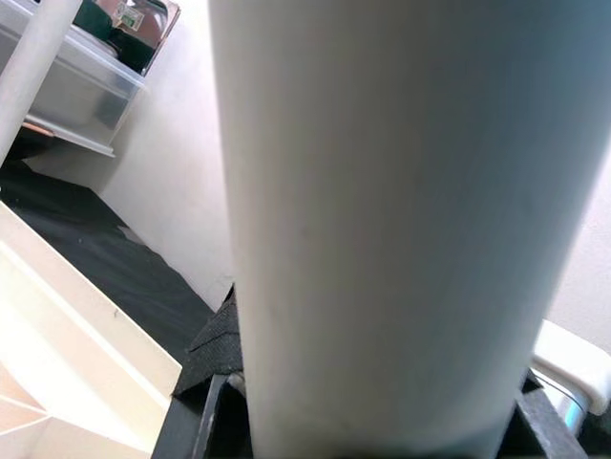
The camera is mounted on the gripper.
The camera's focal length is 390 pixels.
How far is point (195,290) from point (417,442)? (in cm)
That's roughly 62.0 cm.

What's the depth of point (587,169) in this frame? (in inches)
Somewhere near 1.7 in.

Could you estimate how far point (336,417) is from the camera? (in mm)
The depth is 52 mm.

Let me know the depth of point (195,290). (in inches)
It's 25.0 in away.

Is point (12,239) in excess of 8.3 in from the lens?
Yes.

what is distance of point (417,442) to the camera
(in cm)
Maybe 5.3 cm.

